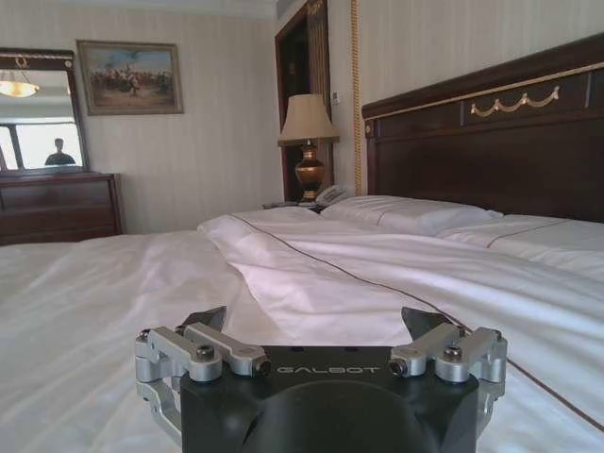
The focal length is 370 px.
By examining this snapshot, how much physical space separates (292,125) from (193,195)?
1522mm

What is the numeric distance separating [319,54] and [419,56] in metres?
1.150

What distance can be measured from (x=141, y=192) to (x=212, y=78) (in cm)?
126.4

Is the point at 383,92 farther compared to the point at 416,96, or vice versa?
the point at 383,92

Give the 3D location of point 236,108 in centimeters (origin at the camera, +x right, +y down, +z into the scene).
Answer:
(-59.7, -119.6, 360.3)

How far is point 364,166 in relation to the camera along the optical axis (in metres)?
2.318

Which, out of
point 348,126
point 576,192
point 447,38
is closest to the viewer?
point 576,192

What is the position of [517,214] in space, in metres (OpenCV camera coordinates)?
(0.797, -0.057, 1.328)

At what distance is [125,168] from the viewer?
3333mm

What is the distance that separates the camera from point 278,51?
351.2 cm

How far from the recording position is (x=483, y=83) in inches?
54.18

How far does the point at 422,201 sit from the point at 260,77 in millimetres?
2567

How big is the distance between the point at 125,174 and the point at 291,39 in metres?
1.933

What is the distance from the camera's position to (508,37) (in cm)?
132.1

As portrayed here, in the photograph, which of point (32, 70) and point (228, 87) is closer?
point (32, 70)

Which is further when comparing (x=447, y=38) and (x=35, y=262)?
(x=447, y=38)

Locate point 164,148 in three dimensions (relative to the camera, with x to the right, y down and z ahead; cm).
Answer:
(-123.5, -76.1, 342.7)

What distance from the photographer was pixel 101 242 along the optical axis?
4.822 feet

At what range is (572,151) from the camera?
112.8cm

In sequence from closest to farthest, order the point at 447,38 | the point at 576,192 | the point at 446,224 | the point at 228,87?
the point at 576,192
the point at 446,224
the point at 447,38
the point at 228,87

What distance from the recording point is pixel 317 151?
2.886m

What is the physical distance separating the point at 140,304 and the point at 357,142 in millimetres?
1899

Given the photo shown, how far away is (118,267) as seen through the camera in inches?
41.78
